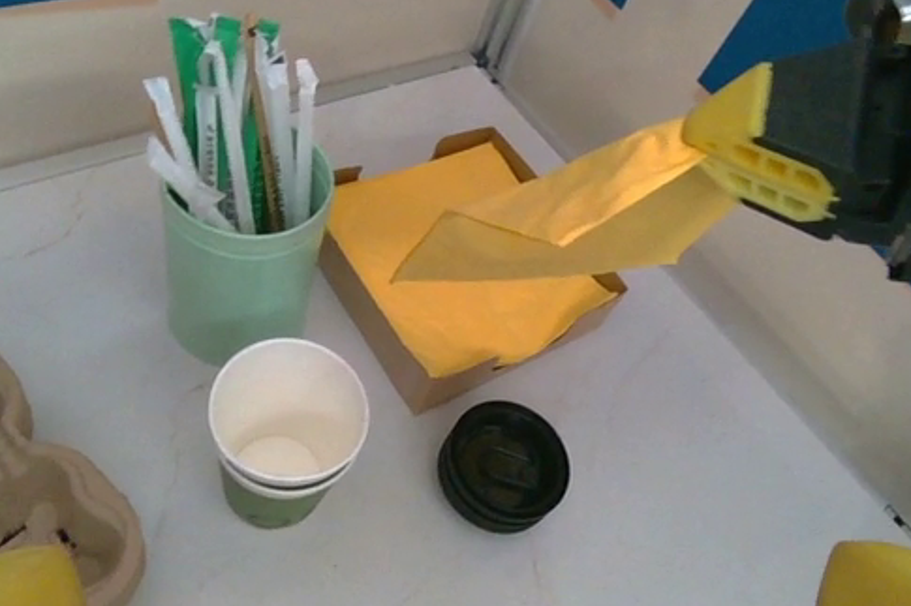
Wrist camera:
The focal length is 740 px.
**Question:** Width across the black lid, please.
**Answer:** 8.6 centimetres

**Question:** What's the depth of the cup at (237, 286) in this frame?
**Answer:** 47.0 centimetres

